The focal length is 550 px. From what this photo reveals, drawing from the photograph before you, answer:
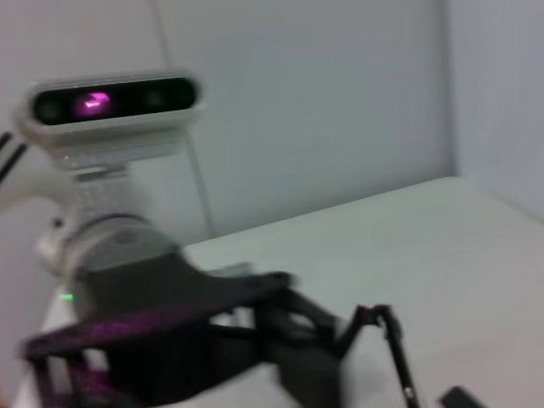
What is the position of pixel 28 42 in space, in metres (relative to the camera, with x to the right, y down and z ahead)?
(-0.280, -0.186, 0.648)

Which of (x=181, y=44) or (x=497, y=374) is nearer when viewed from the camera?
(x=497, y=374)

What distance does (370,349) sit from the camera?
1.623ft

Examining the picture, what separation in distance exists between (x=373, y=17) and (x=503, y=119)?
0.208m

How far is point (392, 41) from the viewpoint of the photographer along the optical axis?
0.735 meters

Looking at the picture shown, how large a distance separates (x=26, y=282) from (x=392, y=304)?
497 mm

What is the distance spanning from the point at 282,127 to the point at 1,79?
344 millimetres

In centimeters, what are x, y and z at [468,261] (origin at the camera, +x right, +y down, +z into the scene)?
(21.0, 6.1, 58.9)

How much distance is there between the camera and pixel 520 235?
0.614 meters

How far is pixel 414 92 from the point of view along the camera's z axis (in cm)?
76.7

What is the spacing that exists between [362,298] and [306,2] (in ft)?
1.228

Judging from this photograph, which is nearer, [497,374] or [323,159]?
[497,374]

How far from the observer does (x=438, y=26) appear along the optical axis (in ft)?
2.429

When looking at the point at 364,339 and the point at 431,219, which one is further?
the point at 431,219

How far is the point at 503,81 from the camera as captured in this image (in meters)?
0.651

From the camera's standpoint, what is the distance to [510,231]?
62.6cm

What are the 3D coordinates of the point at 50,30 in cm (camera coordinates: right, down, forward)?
(-25.6, -20.1, 65.2)

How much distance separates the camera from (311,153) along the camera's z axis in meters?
0.769

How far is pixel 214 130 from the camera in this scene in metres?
0.726

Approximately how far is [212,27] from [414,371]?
1.511 feet

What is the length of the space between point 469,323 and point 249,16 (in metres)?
0.439
